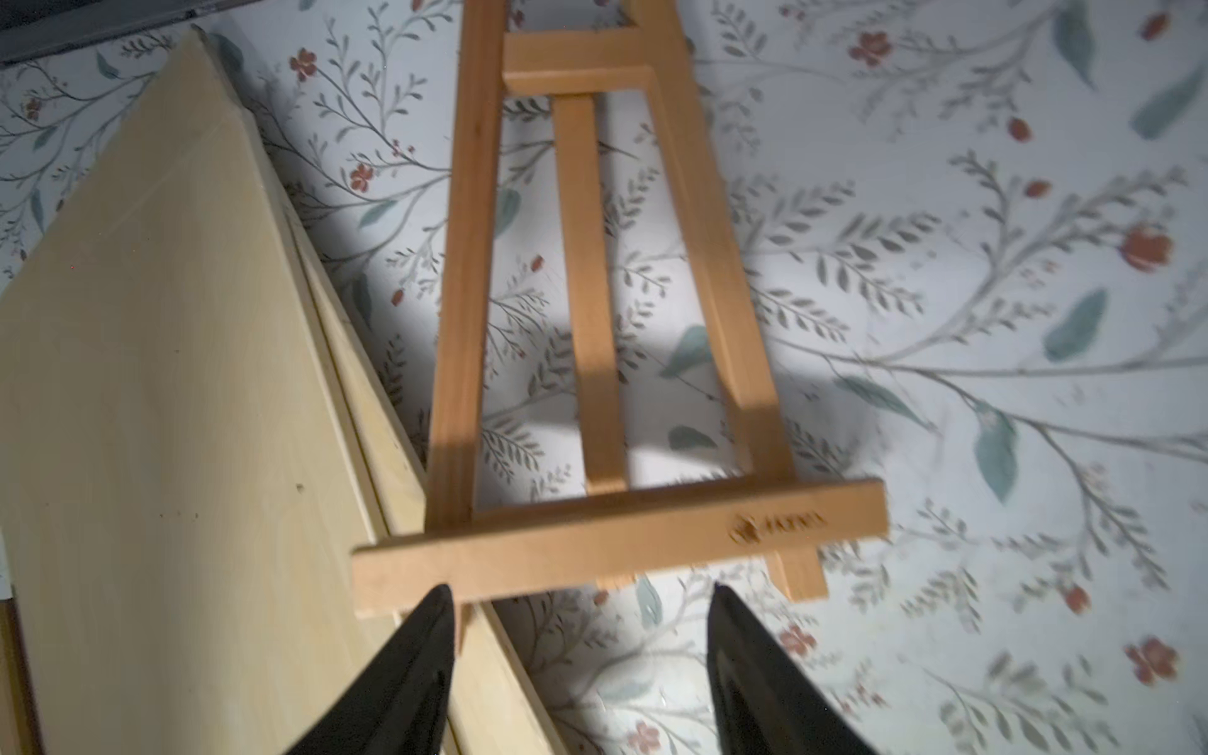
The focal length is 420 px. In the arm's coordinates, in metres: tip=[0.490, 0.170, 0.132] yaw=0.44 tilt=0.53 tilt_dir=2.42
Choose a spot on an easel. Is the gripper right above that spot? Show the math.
Easel: pixel (618, 533)
Where the gripper would land: (623, 529)
Error right in the image: about -0.002 m
Error up in the image: about -0.001 m
Image right, in the arm's axes = (cos(yaw), sin(yaw)) = (cos(0.44), sin(0.44)) = (0.905, 0.426)
Image up, in the arm's axes = (-sin(yaw), cos(yaw)) = (-0.426, 0.905)
Move = error right * image right + error up * image up = -0.002 * (0.905, 0.426) + (-0.001) * (-0.426, 0.905) = (-0.001, -0.002) m
Goal = tip + move = (0.490, 0.170) + (-0.001, -0.002) = (0.489, 0.168) m
Distance to move = sqrt((-0.001)^2 + (-0.002)^2) = 0.002 m
Lined up (within 0.02 m)? 0.002 < 0.02, so yes
